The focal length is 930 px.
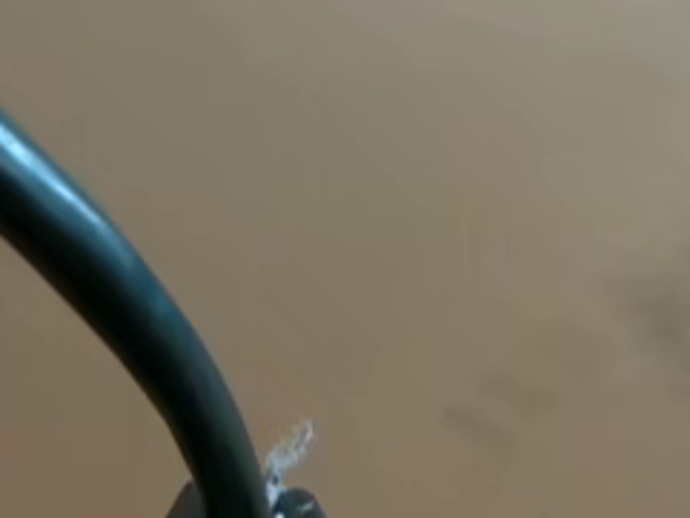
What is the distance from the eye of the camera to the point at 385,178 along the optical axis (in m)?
0.381

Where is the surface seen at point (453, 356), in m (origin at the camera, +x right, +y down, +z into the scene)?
(0.049, 0.044, 0.436)

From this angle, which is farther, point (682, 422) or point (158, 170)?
point (682, 422)

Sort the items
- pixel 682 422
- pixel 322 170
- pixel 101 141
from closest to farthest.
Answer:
pixel 101 141
pixel 322 170
pixel 682 422

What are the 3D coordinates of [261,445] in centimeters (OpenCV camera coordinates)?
(-3.7, 8.1, 41.1)

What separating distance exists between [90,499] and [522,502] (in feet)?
0.739

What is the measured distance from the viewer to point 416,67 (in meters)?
0.366

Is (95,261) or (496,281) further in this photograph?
(496,281)

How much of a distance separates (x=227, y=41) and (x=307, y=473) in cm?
20.3

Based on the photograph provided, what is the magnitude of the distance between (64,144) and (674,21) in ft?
0.867

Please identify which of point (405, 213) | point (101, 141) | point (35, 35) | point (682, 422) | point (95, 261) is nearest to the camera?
point (95, 261)

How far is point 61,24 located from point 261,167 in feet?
0.306

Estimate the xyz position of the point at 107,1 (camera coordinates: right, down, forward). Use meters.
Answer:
(-0.081, -0.088, 0.307)

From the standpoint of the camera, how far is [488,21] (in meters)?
0.371

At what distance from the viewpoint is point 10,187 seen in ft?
0.198

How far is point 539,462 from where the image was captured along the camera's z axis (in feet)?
1.600

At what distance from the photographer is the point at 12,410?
0.357 metres

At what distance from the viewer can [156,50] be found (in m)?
0.321

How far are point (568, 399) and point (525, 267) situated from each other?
8.5 centimetres

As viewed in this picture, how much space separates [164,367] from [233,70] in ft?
0.911

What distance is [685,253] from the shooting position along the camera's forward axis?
469 mm

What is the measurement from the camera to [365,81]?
1.180 ft

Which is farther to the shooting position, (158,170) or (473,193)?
(473,193)
